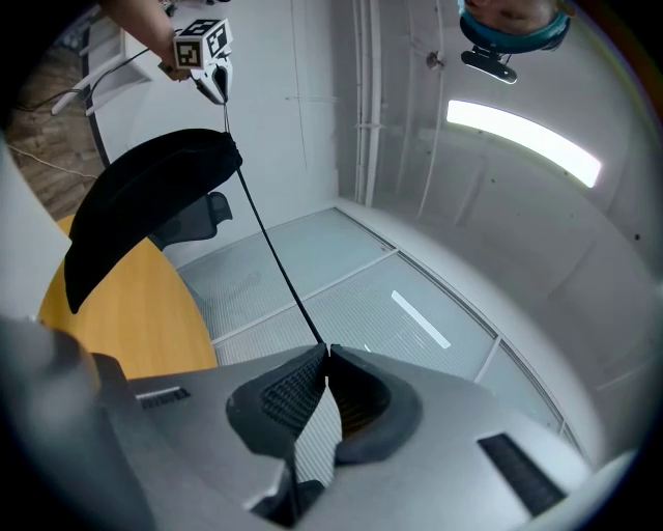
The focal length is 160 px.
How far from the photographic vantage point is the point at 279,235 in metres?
1.627

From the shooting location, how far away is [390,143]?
1.704 meters

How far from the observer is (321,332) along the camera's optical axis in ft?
2.967

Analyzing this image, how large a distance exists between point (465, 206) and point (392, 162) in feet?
3.682

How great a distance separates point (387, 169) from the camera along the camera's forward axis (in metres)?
1.939

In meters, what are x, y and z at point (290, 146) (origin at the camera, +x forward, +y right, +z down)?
(1.459, -0.454, -1.341)

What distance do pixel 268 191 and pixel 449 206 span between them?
7.079 feet

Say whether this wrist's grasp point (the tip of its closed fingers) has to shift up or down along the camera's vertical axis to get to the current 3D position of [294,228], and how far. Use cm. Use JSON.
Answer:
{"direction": "up", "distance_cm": 48.8}

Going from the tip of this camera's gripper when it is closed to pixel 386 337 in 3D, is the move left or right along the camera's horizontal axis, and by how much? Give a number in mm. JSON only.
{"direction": "right", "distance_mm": 337}

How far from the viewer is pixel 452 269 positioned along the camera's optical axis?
1167 millimetres

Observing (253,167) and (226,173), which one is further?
(253,167)

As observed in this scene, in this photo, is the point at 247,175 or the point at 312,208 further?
the point at 312,208

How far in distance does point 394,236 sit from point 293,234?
3.425 ft

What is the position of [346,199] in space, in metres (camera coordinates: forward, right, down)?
(2.146, 0.219, -0.976)

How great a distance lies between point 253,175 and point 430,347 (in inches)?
83.57

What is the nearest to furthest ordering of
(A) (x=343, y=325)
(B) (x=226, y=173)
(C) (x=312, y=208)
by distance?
(B) (x=226, y=173)
(A) (x=343, y=325)
(C) (x=312, y=208)

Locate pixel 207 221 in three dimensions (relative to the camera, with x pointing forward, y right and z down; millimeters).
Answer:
(1073, -1028, -381)

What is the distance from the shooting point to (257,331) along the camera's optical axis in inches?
35.90

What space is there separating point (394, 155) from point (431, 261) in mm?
1562

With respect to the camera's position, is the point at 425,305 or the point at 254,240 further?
the point at 254,240

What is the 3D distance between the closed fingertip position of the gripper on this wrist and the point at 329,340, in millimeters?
850

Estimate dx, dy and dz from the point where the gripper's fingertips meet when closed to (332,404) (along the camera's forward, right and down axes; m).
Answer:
(0.518, 0.010, 0.627)

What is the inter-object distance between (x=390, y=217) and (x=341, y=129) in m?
1.314

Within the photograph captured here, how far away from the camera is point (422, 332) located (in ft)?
2.809

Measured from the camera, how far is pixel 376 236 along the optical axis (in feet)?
5.039

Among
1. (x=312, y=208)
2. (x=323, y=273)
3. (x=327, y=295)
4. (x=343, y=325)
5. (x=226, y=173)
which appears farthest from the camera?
(x=312, y=208)

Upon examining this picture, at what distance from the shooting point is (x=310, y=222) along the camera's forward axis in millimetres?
1791
